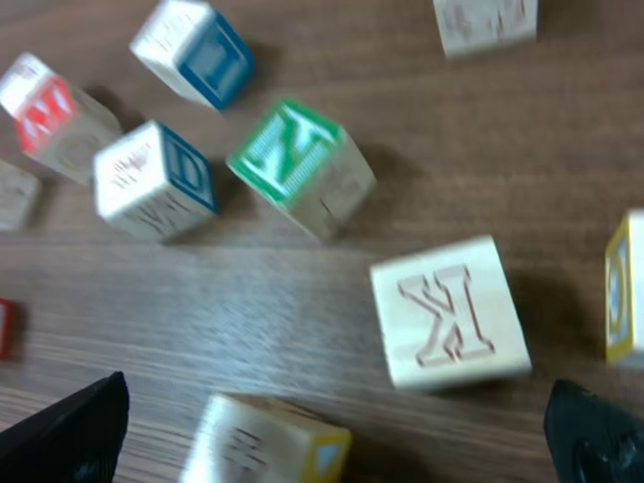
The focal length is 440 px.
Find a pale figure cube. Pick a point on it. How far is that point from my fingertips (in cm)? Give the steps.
Where the fingertips would meet: at (335, 400), depth ≈ 9.5 cm
Pale figure cube: at (450, 322), depth ≈ 9.7 cm
Forward = object depth - fingertip depth = 9.7 - 9.5 = 0.2 cm
Right of the fingertips ≈ 2.5 cm
Down from the fingertips ≈ -1.7 cm
Distance = √(forward² + right² + down²) = √(0.2² + 2.5² + (-1.7)²) = 3.0 cm
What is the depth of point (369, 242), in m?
0.14
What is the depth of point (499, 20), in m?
0.14
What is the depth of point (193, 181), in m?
0.17
